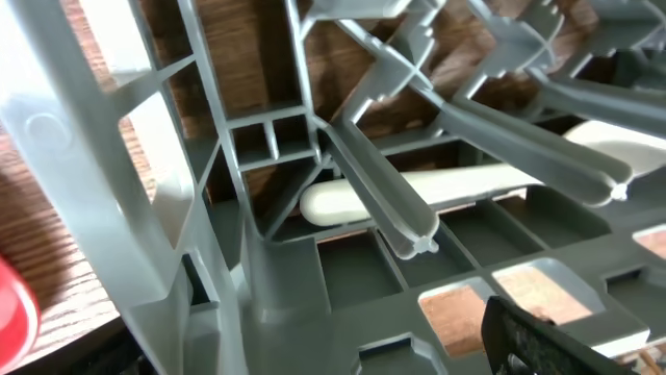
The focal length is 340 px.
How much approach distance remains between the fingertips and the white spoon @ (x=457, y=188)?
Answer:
Roughly 7.4 cm ahead of the tips.
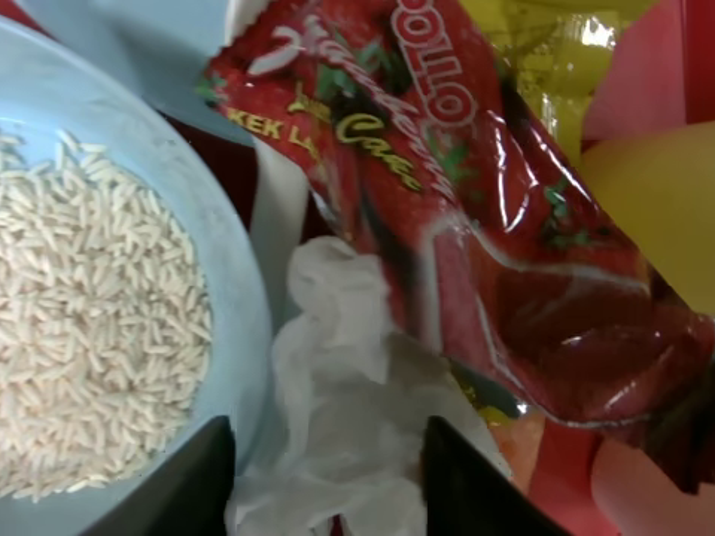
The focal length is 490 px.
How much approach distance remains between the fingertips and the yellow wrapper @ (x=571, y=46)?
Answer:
Roughly 4.2 cm ahead of the tips.
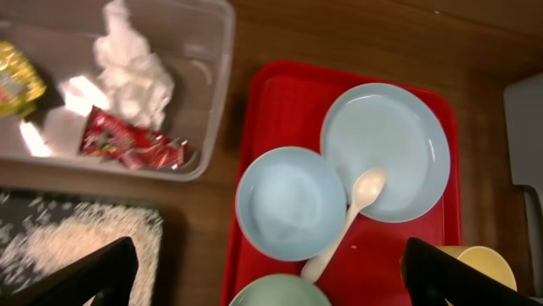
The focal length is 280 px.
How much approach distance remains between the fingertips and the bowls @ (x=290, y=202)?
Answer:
Roughly 20.2 cm ahead of the tips.
